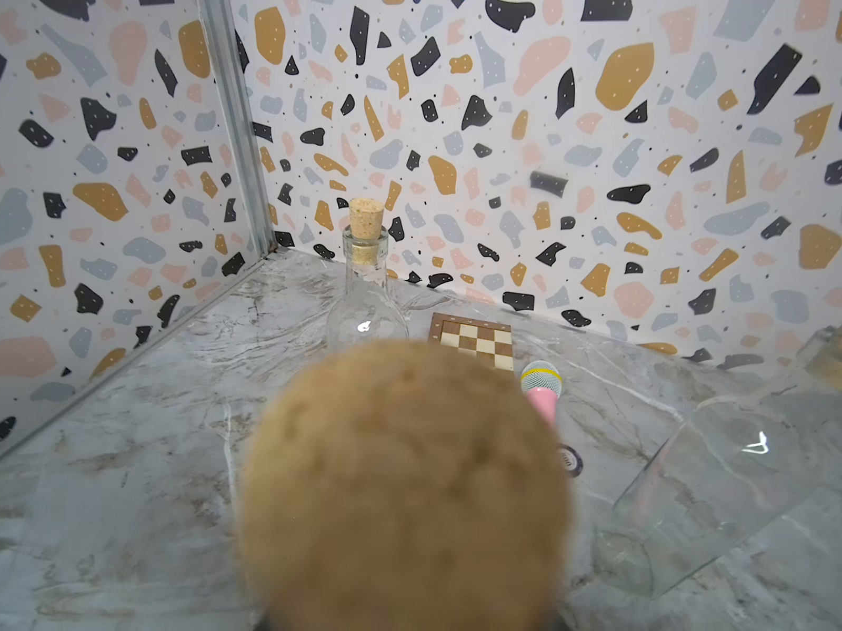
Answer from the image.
- Current distance from fingertips to the corked bottle at [735, 467] (mm)? Just the number.
= 226
- Determine how far the end effector tips are from the chessboard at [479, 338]. Give it in mm. Just the number.
= 421
